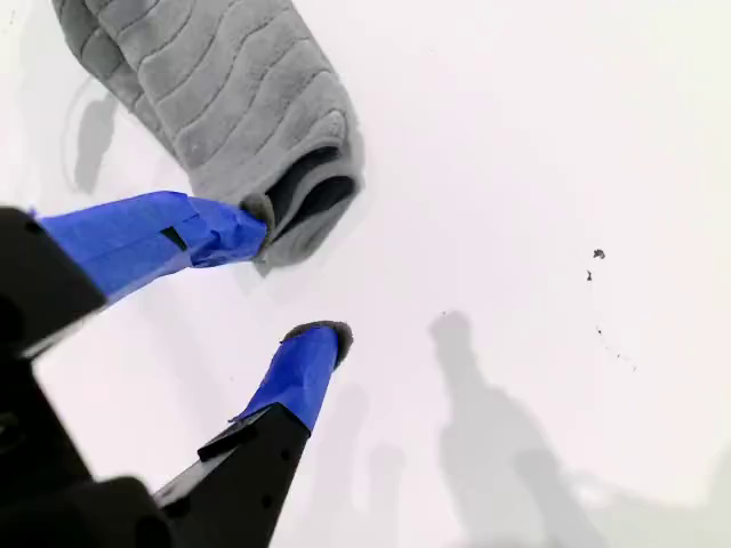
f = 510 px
I want the one farther from the camera, pixel (316,266) or pixel (538,353). Pixel (316,266)
Work out how far pixel (316,266) is from pixel (538,353). 11.8 centimeters
How far does pixel (127,436) lie from the point of view of this shot? 34.4 centimeters
Which one is closer up, pixel (419,258) or pixel (655,387)? Pixel (655,387)
What depth would a depth sensor at the camera report for pixel (578,29)? 20.4 centimeters
Is the camera more than 41 centimeters away from pixel (690,62)? Nope
